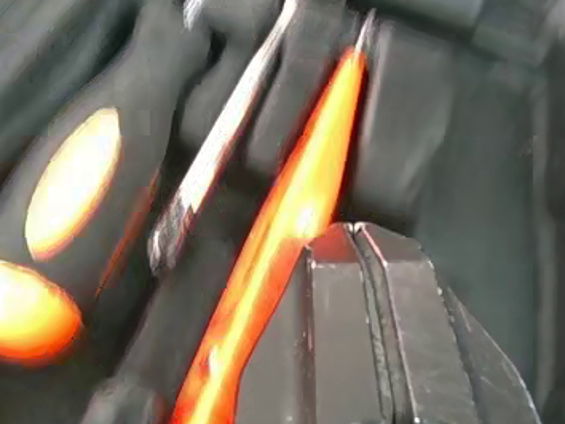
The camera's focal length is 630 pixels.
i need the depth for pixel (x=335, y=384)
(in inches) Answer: 2.4 inches
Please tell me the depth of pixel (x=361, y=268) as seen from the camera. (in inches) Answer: 3.0 inches
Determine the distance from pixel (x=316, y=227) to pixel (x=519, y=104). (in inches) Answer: 3.5 inches
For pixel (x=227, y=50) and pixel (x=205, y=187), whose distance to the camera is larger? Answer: Pixel (x=227, y=50)
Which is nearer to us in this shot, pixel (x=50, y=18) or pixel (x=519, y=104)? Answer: Pixel (x=50, y=18)
